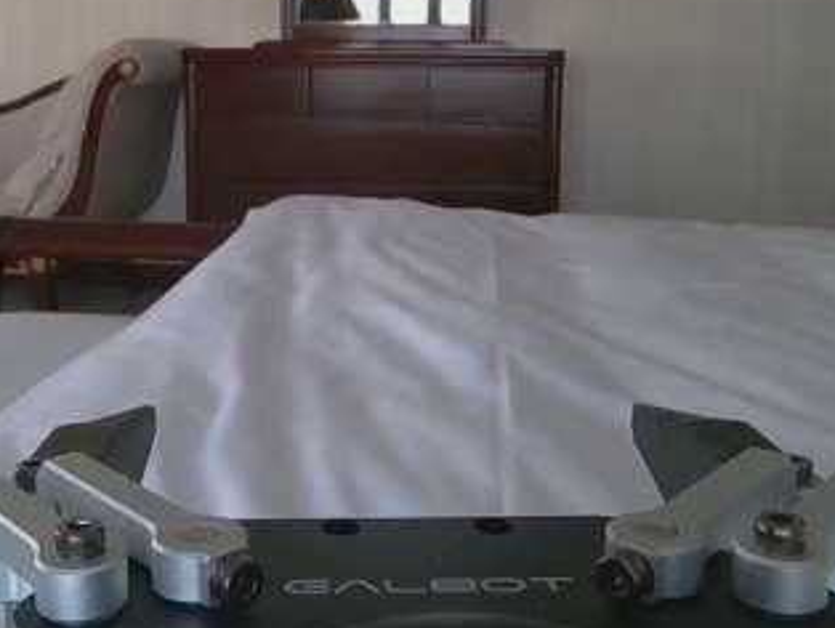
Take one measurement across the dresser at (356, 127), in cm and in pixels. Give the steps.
Physical span ≈ 113.4 cm
Endpoints: (186, 131), (561, 124)
Span in pixels = sqrt((561 - 186)^2 + (131 - 124)^2) = 375 px
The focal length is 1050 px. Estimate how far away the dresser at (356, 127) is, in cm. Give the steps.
Depth = focal length * physical span / span in pixels = 1050 * 113.4 / 375 = 317.5 cm
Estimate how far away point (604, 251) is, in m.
1.325
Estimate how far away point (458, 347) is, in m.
0.906
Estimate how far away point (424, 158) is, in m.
3.154
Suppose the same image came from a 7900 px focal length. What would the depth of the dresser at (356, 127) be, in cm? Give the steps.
Depth = focal length * physical span / span in pixels = 7900 * 113.4 / 375 = 2389.0 cm
